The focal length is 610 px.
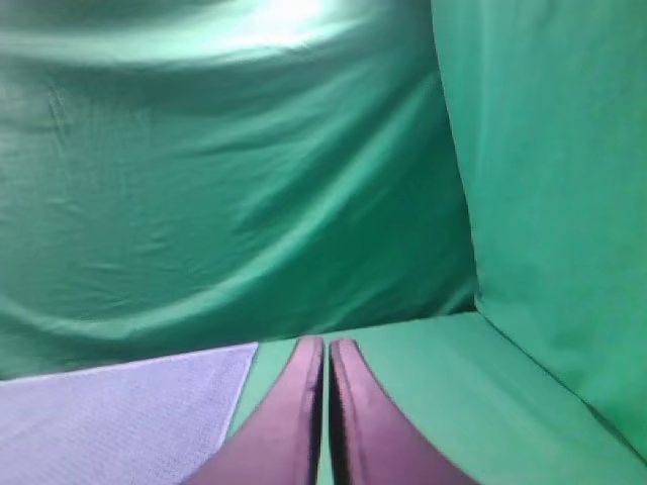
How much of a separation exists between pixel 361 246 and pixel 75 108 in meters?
0.355

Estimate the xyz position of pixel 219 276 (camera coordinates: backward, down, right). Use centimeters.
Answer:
(-74.8, 2.0, -11.3)

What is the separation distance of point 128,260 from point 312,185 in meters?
0.239

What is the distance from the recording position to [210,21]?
64.2cm

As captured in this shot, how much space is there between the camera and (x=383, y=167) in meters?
0.705

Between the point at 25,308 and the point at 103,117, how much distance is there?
0.257 metres

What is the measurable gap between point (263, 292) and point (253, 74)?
0.256 m

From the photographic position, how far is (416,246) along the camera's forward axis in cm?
75.3

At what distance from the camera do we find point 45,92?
65.5 centimetres

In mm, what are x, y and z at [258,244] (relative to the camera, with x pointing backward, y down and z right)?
(-739, -19, -66)

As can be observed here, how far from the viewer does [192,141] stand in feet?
2.241

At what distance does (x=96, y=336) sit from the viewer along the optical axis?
767 millimetres

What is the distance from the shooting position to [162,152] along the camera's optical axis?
68.5cm

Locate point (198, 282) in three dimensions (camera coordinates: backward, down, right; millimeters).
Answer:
(-750, 27, -139)

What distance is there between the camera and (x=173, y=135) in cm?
67.9

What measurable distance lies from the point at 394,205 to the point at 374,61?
0.166m

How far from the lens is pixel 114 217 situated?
2.362ft

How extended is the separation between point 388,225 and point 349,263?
0.217 ft
